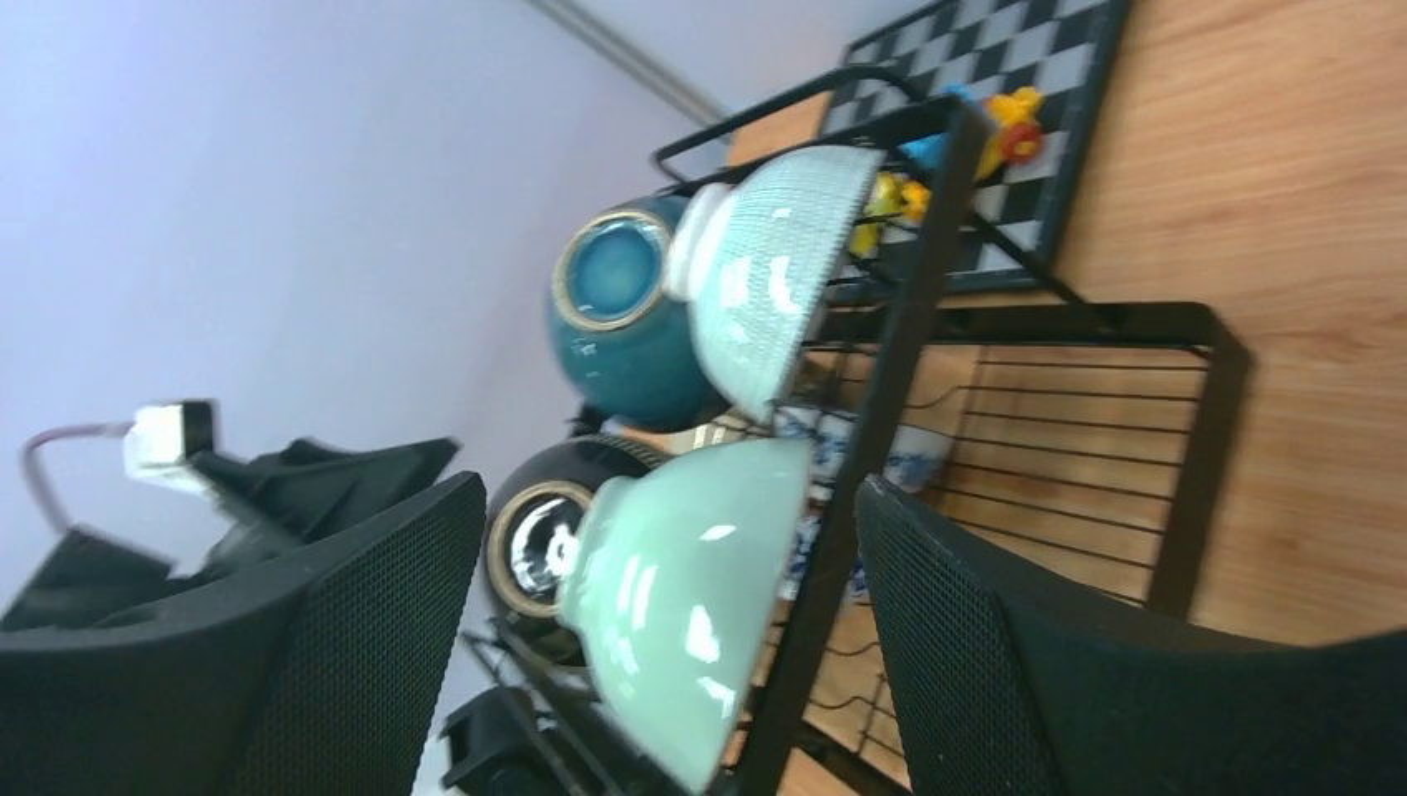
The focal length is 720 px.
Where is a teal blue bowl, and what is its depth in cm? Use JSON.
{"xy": [618, 324], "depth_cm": 31.0}
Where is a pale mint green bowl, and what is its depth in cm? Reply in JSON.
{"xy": [666, 592], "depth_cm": 20.1}
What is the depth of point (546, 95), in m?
0.897
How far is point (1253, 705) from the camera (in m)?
0.047
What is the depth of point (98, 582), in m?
0.403
